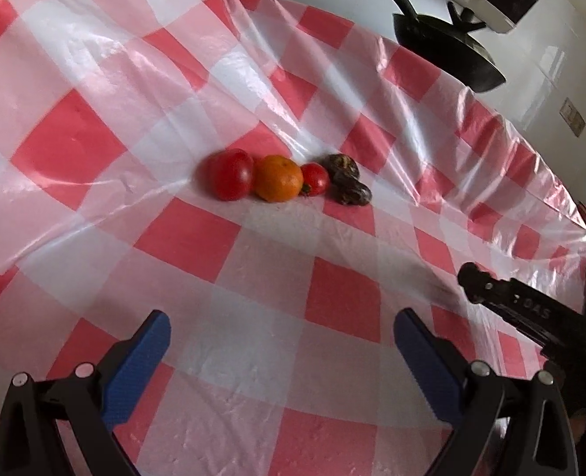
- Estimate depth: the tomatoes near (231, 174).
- 7.5 in
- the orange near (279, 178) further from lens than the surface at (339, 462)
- yes
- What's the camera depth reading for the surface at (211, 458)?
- 3.4 in
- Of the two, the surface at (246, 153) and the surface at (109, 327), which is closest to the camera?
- the surface at (109, 327)
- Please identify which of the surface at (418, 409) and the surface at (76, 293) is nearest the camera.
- the surface at (76, 293)
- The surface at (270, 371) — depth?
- 5.0 in
